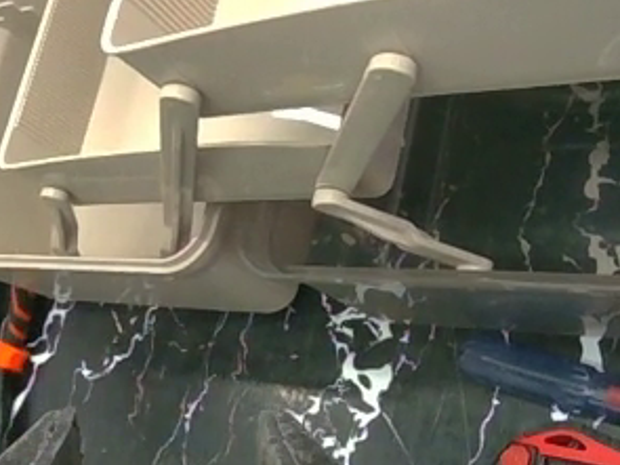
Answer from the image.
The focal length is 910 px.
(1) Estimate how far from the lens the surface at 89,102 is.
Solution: 42.1 centimetres.
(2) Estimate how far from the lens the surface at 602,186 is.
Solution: 43.8 centimetres.
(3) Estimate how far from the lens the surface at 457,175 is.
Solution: 47.3 centimetres.
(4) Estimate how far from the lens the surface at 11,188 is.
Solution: 54.6 centimetres.
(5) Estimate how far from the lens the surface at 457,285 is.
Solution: 33.6 centimetres.
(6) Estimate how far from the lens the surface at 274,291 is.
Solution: 45.2 centimetres.
